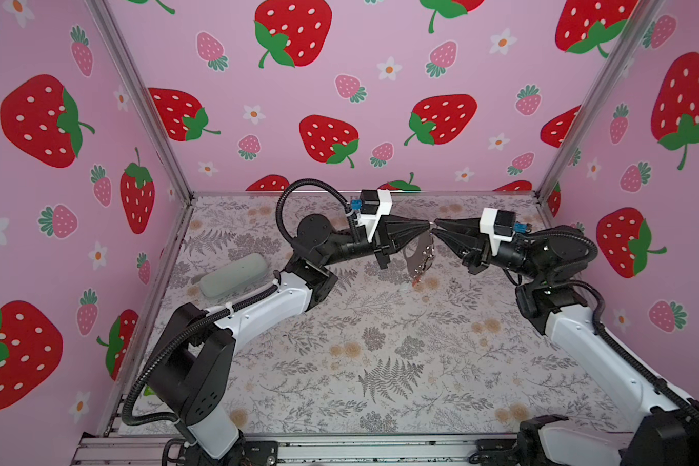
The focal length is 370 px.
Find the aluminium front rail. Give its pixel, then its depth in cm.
(103, 461), 76.9 cm
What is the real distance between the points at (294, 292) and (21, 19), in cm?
66.2
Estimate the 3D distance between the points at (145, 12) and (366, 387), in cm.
98.0
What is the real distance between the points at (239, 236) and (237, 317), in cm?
66.0
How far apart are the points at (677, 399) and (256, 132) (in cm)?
104.5
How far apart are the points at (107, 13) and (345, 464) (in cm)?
109.6
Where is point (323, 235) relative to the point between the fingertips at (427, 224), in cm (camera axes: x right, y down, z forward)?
-17.9, 1.8, -6.9
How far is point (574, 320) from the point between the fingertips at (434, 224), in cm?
25.4
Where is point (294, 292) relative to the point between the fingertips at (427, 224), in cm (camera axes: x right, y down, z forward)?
-22.6, 10.9, -6.1
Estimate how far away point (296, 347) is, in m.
0.917
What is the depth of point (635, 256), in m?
0.879
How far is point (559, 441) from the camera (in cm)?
61.1
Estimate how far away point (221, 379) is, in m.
0.483
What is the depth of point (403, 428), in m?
0.798
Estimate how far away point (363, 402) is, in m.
0.834
